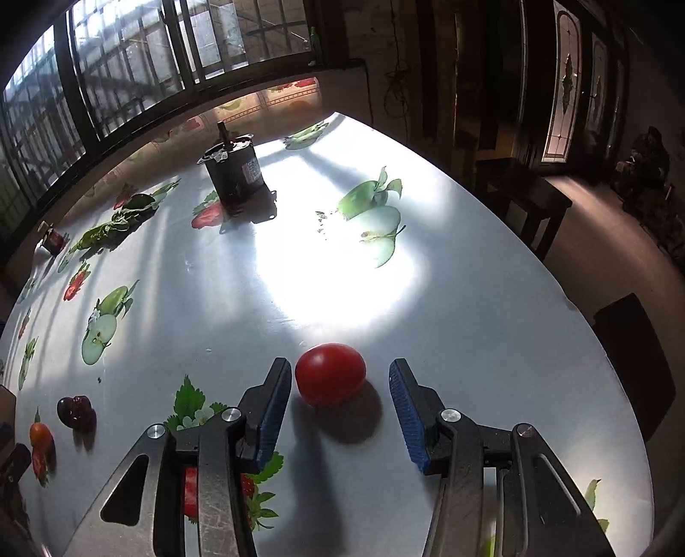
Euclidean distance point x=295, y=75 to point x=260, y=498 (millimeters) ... 1249
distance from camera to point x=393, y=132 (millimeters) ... 1134
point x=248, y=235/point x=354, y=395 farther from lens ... point x=248, y=235
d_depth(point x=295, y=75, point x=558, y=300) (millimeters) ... 714
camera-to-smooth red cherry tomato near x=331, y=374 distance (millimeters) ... 107
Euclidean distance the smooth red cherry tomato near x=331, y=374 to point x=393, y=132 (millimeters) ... 1372
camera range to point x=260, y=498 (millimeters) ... 94
